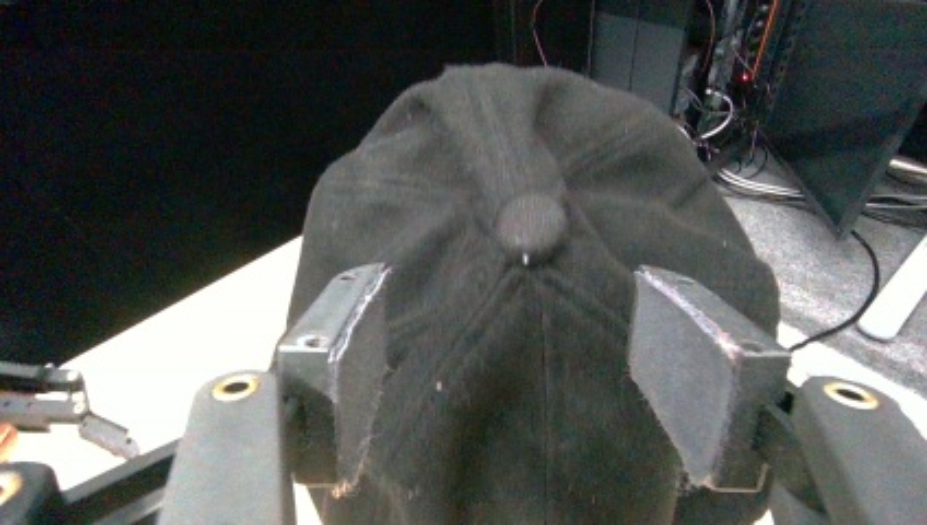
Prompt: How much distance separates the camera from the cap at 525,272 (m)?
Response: Roughly 0.130 metres from the viewpoint.

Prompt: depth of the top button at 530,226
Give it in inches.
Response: About 5.1 inches from the camera.

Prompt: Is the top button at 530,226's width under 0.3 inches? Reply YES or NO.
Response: NO.

